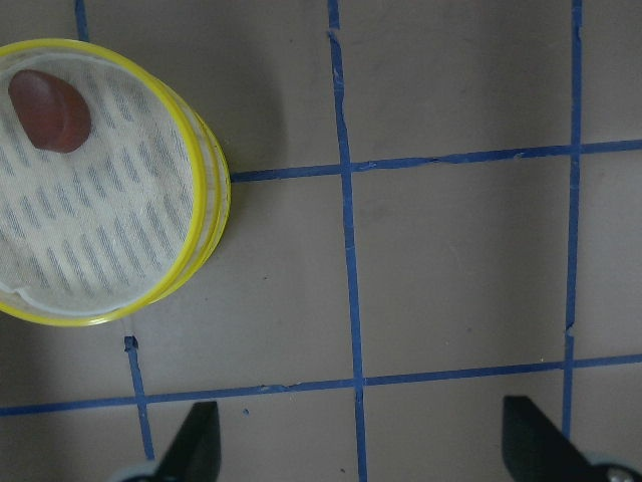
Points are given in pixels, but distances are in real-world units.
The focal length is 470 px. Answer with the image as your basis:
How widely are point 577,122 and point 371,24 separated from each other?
0.23 meters

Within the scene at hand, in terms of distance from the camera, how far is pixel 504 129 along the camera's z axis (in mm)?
466

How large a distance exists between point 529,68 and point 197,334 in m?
0.44

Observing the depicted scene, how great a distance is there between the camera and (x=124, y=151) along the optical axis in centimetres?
38.2

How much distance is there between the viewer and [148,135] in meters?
0.38

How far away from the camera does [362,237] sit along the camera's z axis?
489 millimetres

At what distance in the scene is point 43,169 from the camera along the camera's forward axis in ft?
1.26

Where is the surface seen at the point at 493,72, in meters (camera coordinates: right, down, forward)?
(0.167, -0.165, 0.457)

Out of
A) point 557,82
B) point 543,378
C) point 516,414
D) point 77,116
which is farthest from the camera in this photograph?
point 543,378

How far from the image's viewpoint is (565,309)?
508 mm

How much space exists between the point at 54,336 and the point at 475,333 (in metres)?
0.46

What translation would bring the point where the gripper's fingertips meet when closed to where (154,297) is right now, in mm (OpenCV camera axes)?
(-145, -13, 209)

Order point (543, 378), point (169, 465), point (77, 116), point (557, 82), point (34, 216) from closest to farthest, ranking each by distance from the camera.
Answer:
point (169, 465)
point (77, 116)
point (34, 216)
point (557, 82)
point (543, 378)

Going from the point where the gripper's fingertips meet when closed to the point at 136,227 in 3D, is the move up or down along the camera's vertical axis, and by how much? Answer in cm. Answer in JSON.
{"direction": "up", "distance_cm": 6.9}

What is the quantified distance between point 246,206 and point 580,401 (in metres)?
0.43

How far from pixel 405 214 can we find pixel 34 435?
48.5cm

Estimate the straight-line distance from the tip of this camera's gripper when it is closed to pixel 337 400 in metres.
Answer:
0.38

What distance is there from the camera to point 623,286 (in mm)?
504

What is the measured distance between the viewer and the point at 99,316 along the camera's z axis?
37.1cm

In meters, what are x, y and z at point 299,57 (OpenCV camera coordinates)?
(-0.023, -0.179, 0.457)

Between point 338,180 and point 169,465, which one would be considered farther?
point 338,180

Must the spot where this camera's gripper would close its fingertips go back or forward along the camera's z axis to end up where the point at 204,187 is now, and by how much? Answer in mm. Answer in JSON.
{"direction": "forward", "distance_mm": 198}

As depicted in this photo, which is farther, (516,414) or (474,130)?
(474,130)

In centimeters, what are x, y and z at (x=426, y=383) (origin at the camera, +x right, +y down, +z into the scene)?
(11.6, 15.9, 52.2)

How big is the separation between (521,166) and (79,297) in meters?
0.43

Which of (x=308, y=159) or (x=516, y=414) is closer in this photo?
(x=516, y=414)

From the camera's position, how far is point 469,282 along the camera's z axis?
0.50m
